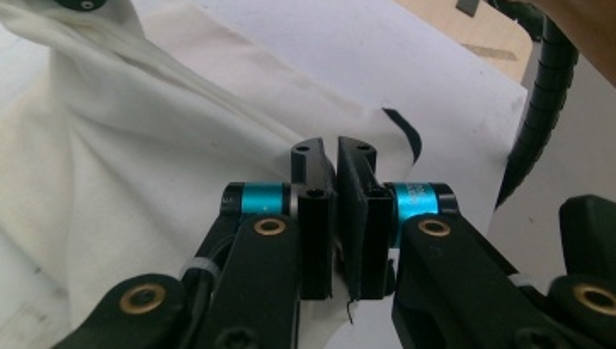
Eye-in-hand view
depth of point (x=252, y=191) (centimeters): 8.5
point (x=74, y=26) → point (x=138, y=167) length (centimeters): 6.9
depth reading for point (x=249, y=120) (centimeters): 16.6
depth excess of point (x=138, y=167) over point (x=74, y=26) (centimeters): 4.2
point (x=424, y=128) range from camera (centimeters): 26.7
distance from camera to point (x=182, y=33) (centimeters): 24.2
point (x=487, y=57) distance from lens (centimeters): 35.3
